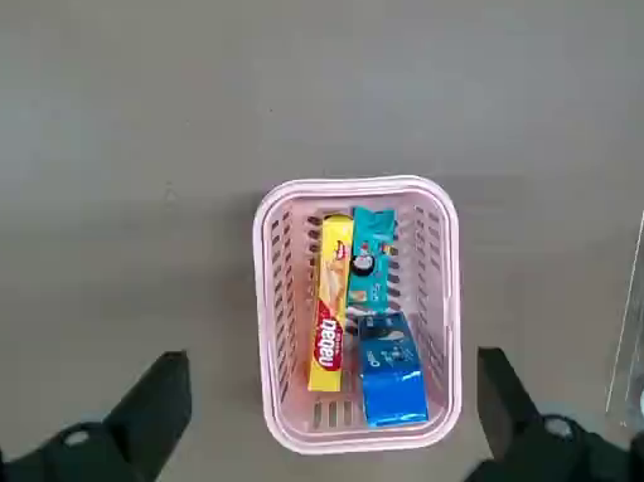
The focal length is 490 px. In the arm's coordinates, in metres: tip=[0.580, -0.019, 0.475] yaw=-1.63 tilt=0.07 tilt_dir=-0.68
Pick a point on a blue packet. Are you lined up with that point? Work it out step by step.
Blue packet: pixel (393, 370)
Spot straight below the gripper: (343, 212)
Offset right in the image: about 0.047 m
Offset up in the image: about -0.143 m
Image right, in the arm's axes = (cos(yaw), sin(yaw)) = (cos(-1.63), sin(-1.63)) = (-0.059, -0.998)
Image up, in the arm's axes = (-sin(yaw), cos(yaw)) = (0.998, -0.059)
Move = offset right * image right + offset up * image up = 0.047 * (-0.059, -0.998) + (-0.143) * (0.998, -0.059) = (-0.145, -0.038) m
Goal = tip + move = (0.580, -0.019) + (-0.145, -0.038) = (0.435, -0.057) m
Distance to move = sqrt((-0.145)^2 + (-0.038)^2) = 0.150 m
Lined up (within 0.02 m)? 0.150 >= 0.02, so no
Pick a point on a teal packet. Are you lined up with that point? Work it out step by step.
Teal packet: pixel (372, 254)
Spot straight below the gripper: (343, 212)
Offset right in the image: about 0.033 m
Offset up in the image: about -0.058 m
Image right, in the arm's axes = (cos(yaw), sin(yaw)) = (cos(-1.63), sin(-1.63)) = (-0.059, -0.998)
Image up, in the arm's axes = (-sin(yaw), cos(yaw)) = (0.998, -0.059)
Move = offset right * image right + offset up * image up = 0.033 * (-0.059, -0.998) + (-0.058) * (0.998, -0.059) = (-0.060, -0.030) m
Goal = tip + move = (0.580, -0.019) + (-0.060, -0.030) = (0.520, -0.049) m
Distance to move = sqrt((-0.060)^2 + (-0.030)^2) = 0.067 m
Lined up (within 0.02 m)? 0.067 >= 0.02, so no
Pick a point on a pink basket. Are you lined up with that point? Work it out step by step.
Pink basket: pixel (270, 319)
Spot straight below the gripper: (343, 212)
Offset right in the image: about -0.074 m
Offset up in the image: about -0.100 m
Image right, in the arm's axes = (cos(yaw), sin(yaw)) = (cos(-1.63), sin(-1.63)) = (-0.059, -0.998)
Image up, in the arm's axes = (-sin(yaw), cos(yaw)) = (0.998, -0.059)
Move = offset right * image right + offset up * image up = -0.074 * (-0.059, -0.998) + (-0.100) * (0.998, -0.059) = (-0.095, 0.080) m
Goal = tip + move = (0.580, -0.019) + (-0.095, 0.080) = (0.485, 0.061) m
Distance to move = sqrt((-0.095)^2 + 0.080^2) = 0.124 m
Lined up (within 0.02 m)? 0.124 >= 0.02, so no
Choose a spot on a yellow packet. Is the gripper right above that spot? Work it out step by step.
Yellow packet: pixel (332, 306)
Spot straight below the gripper: (343, 212)
Offset right in the image: about -0.014 m
Offset up in the image: about -0.102 m
Image right, in the arm's axes = (cos(yaw), sin(yaw)) = (cos(-1.63), sin(-1.63)) = (-0.059, -0.998)
Image up, in the arm's axes = (-sin(yaw), cos(yaw)) = (0.998, -0.059)
Move = offset right * image right + offset up * image up = -0.014 * (-0.059, -0.998) + (-0.102) * (0.998, -0.059) = (-0.101, 0.020) m
Goal = tip + move = (0.580, -0.019) + (-0.101, 0.020) = (0.479, 0.001) m
Distance to move = sqrt((-0.101)^2 + 0.020^2) = 0.103 m
Lined up (within 0.02 m)? 0.103 >= 0.02, so no
